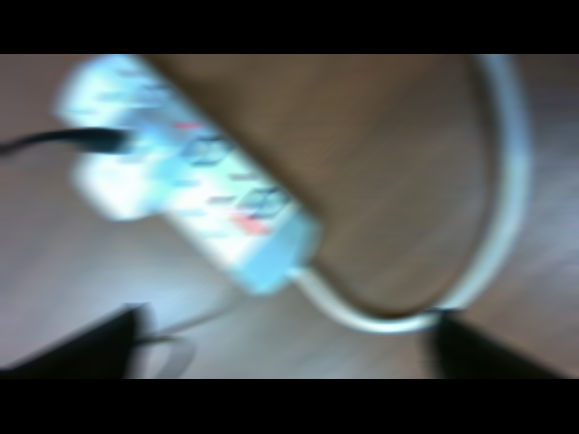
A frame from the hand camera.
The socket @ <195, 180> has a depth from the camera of 21.4 cm.
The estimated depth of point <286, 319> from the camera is 24.6 cm.
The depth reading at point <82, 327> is 28.1 cm.
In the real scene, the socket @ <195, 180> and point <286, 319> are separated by 13.4 cm, point to point.
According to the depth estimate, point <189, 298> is 25.8 cm from the camera.
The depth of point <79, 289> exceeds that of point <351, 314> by 5.0 cm.
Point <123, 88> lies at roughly 21.3 cm from the camera.
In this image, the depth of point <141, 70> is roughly 21.8 cm.
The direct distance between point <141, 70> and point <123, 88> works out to 2.0 cm.
